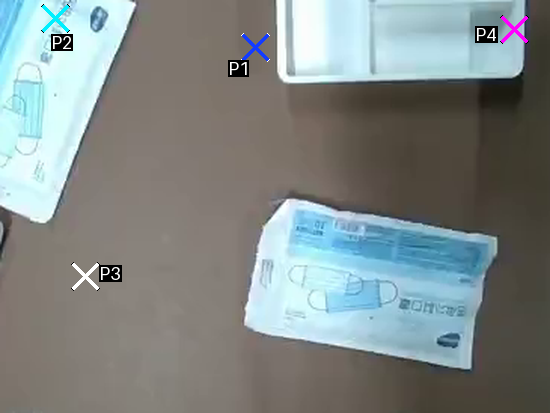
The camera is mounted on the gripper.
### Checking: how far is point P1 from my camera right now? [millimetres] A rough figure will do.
603 millimetres.

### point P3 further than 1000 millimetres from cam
No.

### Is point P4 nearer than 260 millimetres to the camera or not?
No.

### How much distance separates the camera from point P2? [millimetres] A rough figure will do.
590 millimetres.

